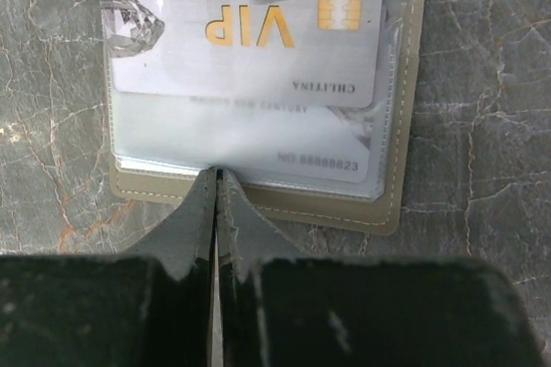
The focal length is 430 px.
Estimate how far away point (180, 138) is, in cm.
14.8
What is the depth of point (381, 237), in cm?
14.5
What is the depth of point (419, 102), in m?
0.134
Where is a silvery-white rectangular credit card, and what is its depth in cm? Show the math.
Location: (200, 42)
Edges: (103, 6), (381, 6)
Span in the image = 381 − 103 = 278 px
Actual span ≈ 8.5 cm
Depth = focal length × actual span / span in the image = 430 × 8.5 / 278 = 13.1 cm
